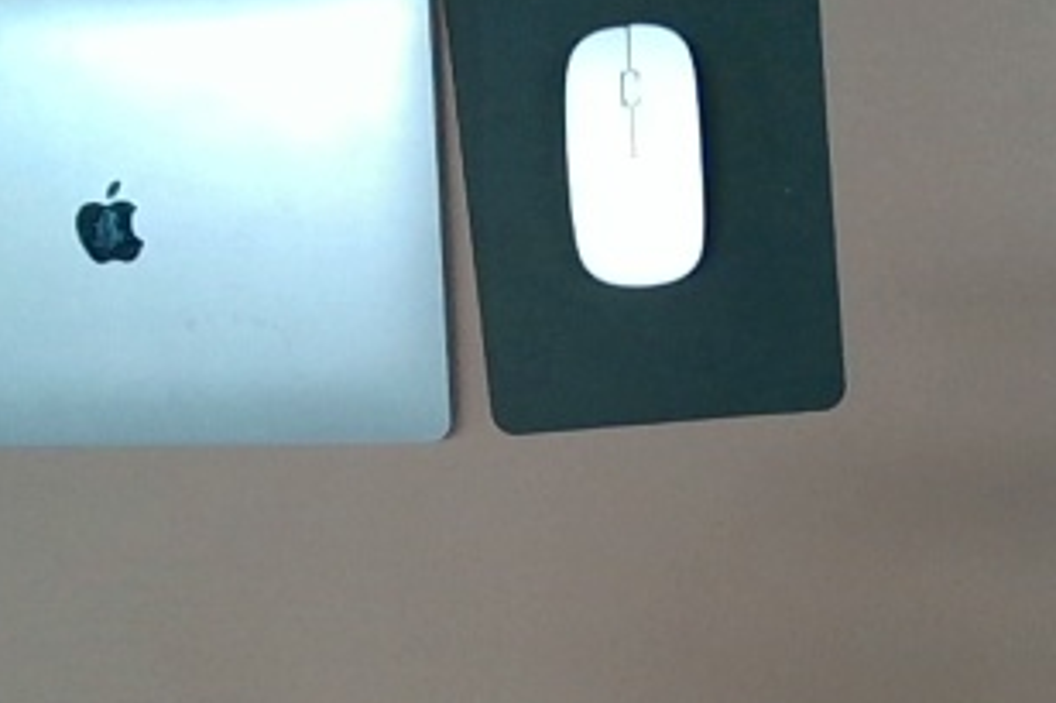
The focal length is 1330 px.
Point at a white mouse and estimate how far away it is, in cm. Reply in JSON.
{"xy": [632, 80], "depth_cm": 57.7}
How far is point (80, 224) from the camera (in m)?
0.598
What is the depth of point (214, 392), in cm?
61.3
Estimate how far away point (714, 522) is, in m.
0.626
